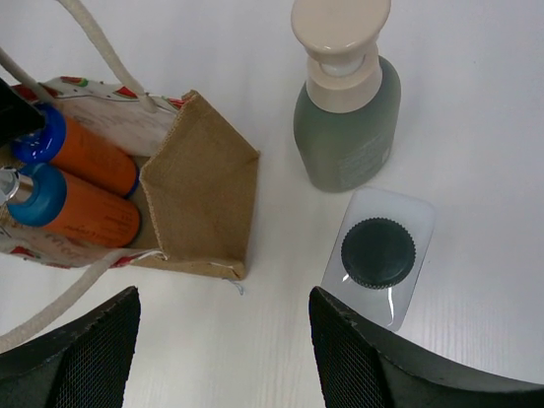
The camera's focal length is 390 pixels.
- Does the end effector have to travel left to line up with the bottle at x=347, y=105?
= No.
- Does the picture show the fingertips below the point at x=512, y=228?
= Yes.
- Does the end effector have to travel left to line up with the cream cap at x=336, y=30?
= No.
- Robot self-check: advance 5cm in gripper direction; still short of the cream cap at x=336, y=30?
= Yes.
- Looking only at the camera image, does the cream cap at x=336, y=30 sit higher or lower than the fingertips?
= Higher.
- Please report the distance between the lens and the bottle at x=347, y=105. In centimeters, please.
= 24.3
